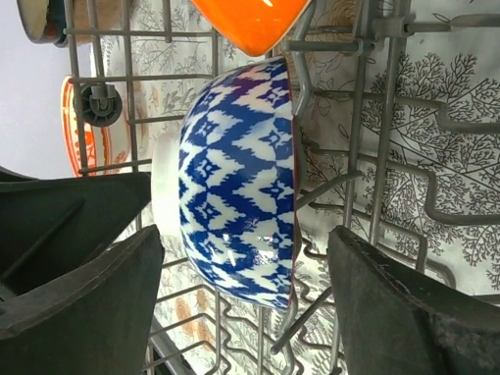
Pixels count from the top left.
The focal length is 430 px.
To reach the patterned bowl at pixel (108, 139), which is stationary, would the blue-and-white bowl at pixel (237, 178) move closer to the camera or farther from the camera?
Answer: farther
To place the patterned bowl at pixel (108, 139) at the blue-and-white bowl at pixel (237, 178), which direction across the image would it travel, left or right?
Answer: right
